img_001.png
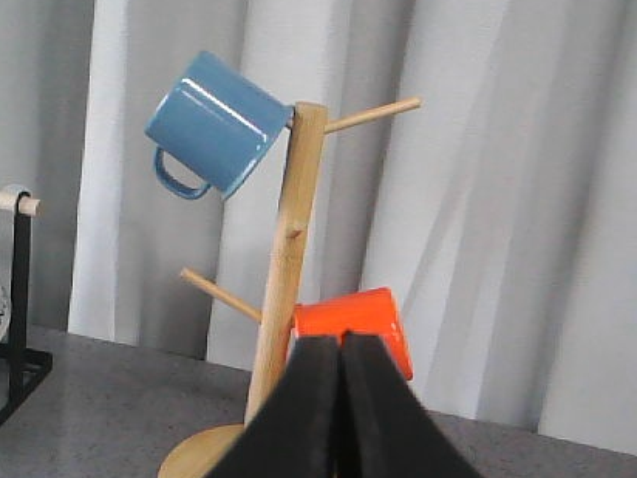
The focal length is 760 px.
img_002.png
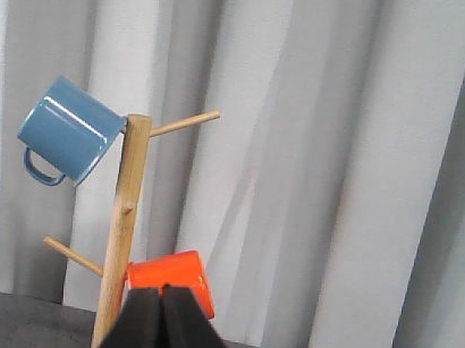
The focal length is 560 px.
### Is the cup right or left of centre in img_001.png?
Left.

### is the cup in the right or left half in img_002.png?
Left.

